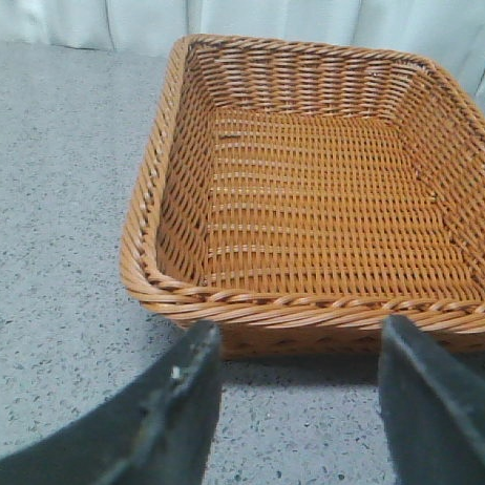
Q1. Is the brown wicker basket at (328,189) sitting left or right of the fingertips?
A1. Right

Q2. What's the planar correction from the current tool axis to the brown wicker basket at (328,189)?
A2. Right by 26 mm, down by 37 mm

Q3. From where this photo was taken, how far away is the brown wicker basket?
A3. Approximately 395 mm

